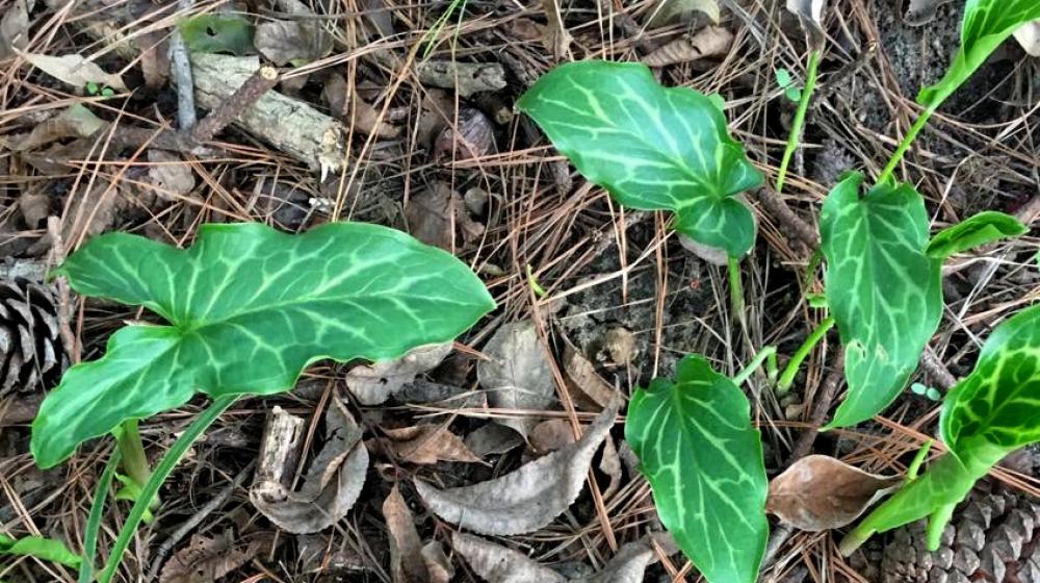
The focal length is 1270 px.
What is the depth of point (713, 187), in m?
0.525
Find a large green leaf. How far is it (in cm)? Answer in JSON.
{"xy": [248, 317], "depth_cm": 48.7}
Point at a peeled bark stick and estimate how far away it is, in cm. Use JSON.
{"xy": [270, 112], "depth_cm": 61.2}
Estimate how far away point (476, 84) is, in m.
0.628
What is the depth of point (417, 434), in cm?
56.8
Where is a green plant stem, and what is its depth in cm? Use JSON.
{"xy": [799, 118], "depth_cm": 55.7}
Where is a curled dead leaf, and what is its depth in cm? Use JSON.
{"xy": [521, 489], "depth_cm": 56.2}
